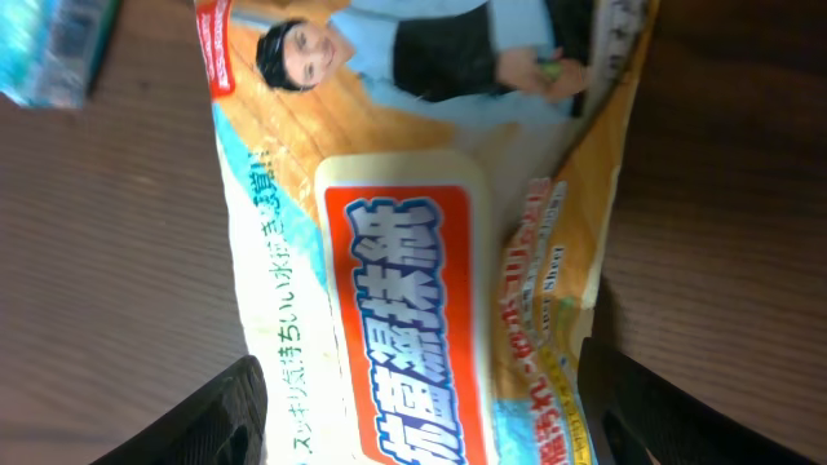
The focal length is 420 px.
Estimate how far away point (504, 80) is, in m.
0.09
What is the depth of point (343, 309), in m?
0.11
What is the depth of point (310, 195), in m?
0.10
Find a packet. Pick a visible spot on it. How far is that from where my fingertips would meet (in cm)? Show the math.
Where the fingertips would meet: pixel (408, 384), depth ≈ 9.5 cm
Packet: pixel (389, 136), depth ≈ 9.4 cm
Forward = object depth − fingertip depth = 9.4 − 9.5 = -0.1 cm
Right of the fingertips ≈ -0.4 cm
Down from the fingertips ≈ -5.6 cm
Straight-line distance = √(forward² + right² + down²) = √((-0.1)² + (-0.4)² + (-5.6)²) = 5.6 cm
